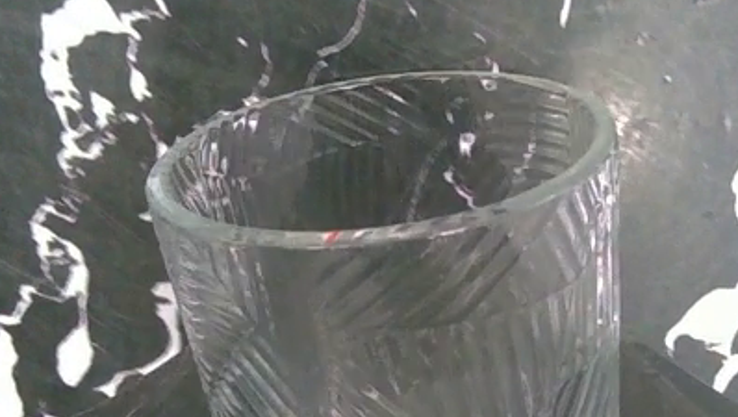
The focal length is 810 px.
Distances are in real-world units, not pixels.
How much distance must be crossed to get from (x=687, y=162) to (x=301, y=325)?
9.4 cm

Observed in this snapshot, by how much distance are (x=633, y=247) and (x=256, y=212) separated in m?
0.077

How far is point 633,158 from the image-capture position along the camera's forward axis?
156mm

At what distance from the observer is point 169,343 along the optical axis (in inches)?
6.92

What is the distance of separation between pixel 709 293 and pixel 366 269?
105 millimetres

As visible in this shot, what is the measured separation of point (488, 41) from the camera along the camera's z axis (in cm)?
14.8

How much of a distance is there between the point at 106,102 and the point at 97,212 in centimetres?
2.3

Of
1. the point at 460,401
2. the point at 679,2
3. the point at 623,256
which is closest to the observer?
the point at 460,401

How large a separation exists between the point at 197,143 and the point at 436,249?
0.209 ft

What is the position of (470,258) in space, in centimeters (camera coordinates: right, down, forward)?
(1.2, 0.6, 9.6)

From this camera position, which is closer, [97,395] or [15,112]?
[15,112]

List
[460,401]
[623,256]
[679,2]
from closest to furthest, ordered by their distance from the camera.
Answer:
[460,401] < [679,2] < [623,256]

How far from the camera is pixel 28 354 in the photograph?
177 millimetres

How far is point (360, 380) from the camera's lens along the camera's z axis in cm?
10.2

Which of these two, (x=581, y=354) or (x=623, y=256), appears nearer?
(x=581, y=354)

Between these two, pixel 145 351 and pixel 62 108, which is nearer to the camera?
pixel 62 108

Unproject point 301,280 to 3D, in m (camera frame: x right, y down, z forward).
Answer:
(-0.008, 0.009, 0.098)

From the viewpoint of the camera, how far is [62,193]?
16.2 centimetres

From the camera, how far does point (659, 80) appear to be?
5.90 inches

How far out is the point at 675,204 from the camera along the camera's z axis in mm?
160

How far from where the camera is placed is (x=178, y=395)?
0.118 m

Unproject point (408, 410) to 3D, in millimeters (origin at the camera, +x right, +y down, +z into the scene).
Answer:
(5, 26, 104)
